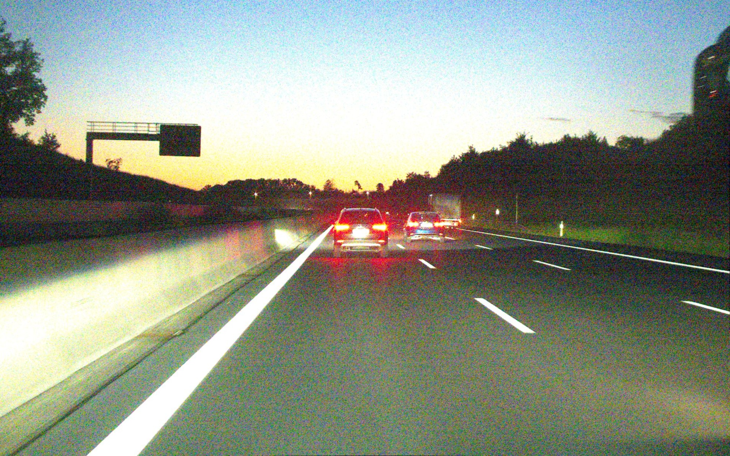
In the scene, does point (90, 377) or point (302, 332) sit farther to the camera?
point (302, 332)

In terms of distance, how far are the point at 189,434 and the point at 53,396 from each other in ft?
7.61

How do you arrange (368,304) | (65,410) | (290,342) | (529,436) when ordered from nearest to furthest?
(529,436)
(65,410)
(290,342)
(368,304)

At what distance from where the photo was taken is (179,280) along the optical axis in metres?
19.8

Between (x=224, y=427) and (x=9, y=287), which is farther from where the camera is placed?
(x=9, y=287)

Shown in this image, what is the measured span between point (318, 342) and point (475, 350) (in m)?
1.87

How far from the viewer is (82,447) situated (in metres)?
8.23

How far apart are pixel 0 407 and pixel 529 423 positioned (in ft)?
12.4

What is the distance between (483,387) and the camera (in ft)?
36.7

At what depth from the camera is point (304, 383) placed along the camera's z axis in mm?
11491

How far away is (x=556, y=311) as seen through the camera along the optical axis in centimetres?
1957

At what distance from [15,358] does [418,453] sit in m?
3.78

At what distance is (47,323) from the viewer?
449 inches

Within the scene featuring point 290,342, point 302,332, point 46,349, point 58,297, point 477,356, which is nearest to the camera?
point 46,349

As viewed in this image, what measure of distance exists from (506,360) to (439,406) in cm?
320

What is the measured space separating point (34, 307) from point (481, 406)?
3.90 m

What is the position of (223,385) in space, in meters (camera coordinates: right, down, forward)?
(-1.19, 1.38, 11.12)

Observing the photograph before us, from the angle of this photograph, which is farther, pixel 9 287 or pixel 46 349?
pixel 46 349

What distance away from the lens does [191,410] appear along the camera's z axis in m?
9.78

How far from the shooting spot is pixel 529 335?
51.5 feet

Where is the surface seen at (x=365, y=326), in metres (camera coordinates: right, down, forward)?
(0.04, 1.33, 16.99)

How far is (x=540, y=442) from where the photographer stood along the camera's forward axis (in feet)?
28.0

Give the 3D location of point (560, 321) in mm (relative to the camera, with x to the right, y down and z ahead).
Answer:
(2712, 1328, 17806)
